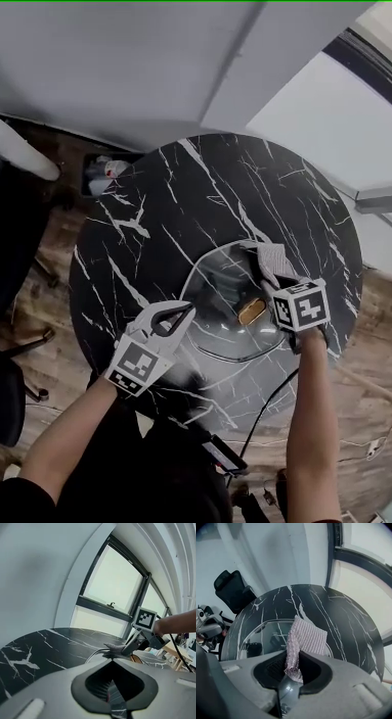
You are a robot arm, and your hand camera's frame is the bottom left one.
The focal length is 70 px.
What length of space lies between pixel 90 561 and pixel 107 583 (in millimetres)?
499

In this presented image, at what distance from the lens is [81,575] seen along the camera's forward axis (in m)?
0.389

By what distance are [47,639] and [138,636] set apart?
34.5cm

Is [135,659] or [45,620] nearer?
[135,659]

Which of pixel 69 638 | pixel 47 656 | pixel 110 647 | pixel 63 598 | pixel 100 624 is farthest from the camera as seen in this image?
pixel 100 624

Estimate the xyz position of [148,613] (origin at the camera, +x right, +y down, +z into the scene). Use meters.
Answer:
(0.154, -0.026, 0.186)

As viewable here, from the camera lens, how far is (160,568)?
671 mm

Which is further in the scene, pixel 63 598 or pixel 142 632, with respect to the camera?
pixel 63 598

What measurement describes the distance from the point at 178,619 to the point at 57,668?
41.0cm

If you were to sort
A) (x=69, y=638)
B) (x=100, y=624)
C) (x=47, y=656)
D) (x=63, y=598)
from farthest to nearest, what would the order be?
1. (x=100, y=624)
2. (x=63, y=598)
3. (x=69, y=638)
4. (x=47, y=656)

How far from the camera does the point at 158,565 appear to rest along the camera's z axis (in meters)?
0.650

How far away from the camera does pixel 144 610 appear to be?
7.58 inches

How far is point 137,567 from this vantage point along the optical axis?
2.666 ft

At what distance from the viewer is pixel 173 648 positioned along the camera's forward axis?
669 millimetres

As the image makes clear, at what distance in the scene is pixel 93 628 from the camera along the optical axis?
0.945 metres

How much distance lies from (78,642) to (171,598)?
2.178m

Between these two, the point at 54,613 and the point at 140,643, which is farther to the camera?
the point at 54,613

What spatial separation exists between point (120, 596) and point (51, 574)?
0.868 meters

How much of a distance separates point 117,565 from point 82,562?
644mm

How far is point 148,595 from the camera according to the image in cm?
117.3

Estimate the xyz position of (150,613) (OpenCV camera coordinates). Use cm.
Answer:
(16.1, -2.3, 18.2)

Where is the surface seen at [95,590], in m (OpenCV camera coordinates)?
(-0.037, -0.354, 0.819)

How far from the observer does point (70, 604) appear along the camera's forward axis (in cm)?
42.1
